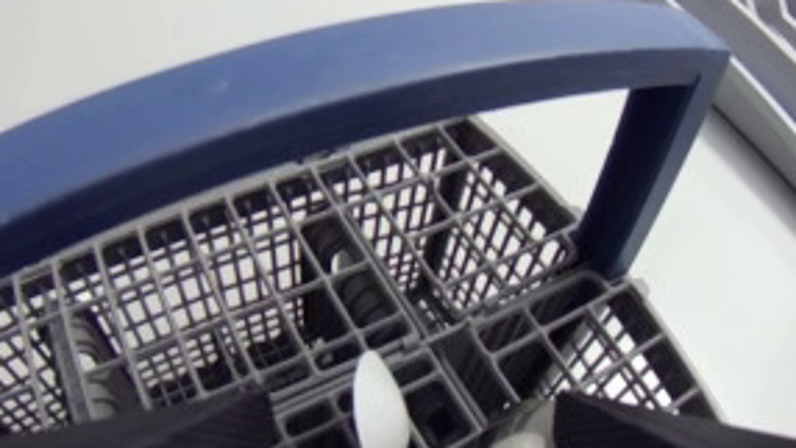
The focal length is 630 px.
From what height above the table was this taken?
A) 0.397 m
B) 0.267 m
B

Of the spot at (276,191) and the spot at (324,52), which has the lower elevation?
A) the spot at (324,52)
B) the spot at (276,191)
B

